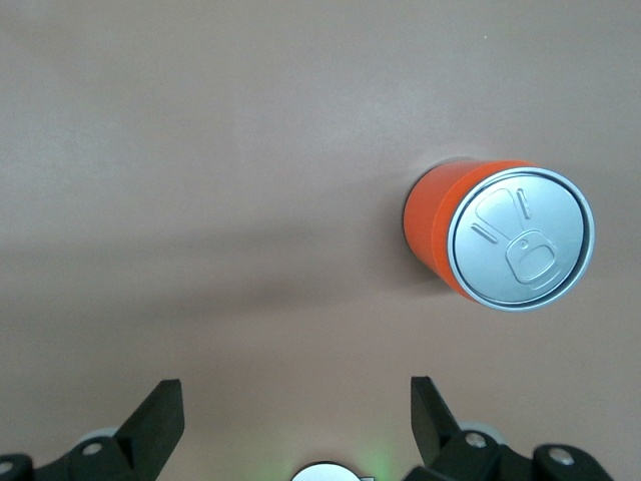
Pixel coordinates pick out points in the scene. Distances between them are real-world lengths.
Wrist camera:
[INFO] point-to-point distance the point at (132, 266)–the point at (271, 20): 45 cm.
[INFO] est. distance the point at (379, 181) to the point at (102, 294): 50 cm.
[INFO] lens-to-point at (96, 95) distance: 59 cm.
